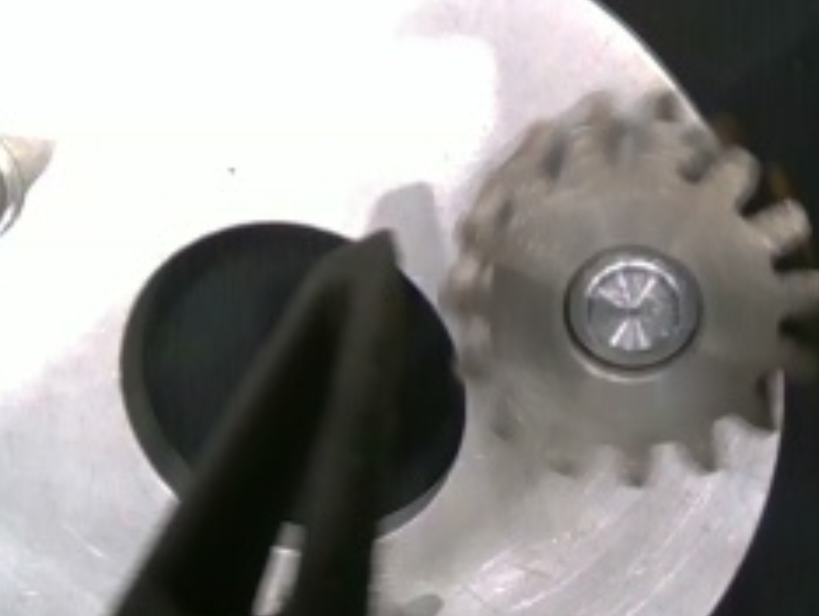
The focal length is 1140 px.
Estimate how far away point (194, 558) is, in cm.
8.1
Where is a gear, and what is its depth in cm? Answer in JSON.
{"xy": [628, 299], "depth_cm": 11.4}
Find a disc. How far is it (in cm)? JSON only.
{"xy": [278, 54], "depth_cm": 14.5}
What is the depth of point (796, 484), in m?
0.165
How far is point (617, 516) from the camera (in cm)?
16.2
